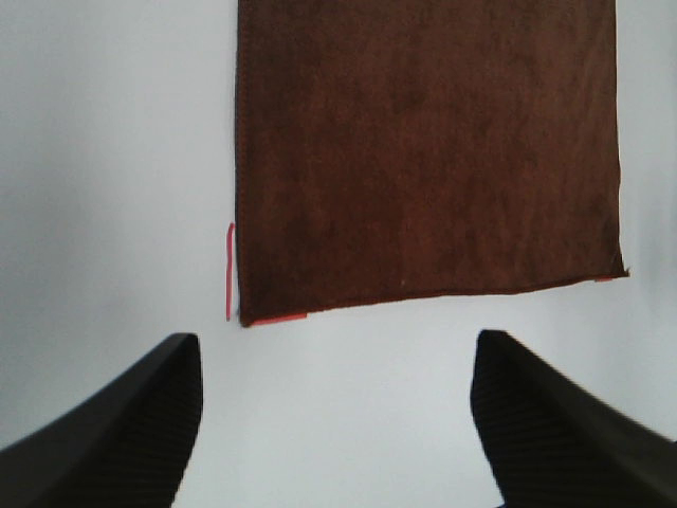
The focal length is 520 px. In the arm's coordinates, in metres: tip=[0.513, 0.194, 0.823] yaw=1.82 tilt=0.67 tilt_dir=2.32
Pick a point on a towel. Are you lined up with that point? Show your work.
Towel: at (423, 148)
Spot straight below the gripper: (185, 299)
Error right in the picture ≈ 0.134 m
Error up in the picture ≈ 0.067 m
Picture right, in the arm's axes = (cos(yaw), sin(yaw)) = (cos(1.82), sin(1.82)) = (-0.247, 0.969)
Picture up, in the arm's axes = (-sin(yaw), cos(yaw)) = (-0.969, -0.247)
Move = error right * picture right + error up * picture up = 0.134 * (-0.247, 0.969) + 0.067 * (-0.969, -0.247) = (-0.098, 0.113) m
Goal = tip + move = (0.513, 0.194) + (-0.098, 0.113) = (0.415, 0.307) m
Length of the move = sqrt((-0.098)^2 + 0.113^2) = 0.150 m
Lined up (within 0.02 m)? 0.150 >= 0.02, so no
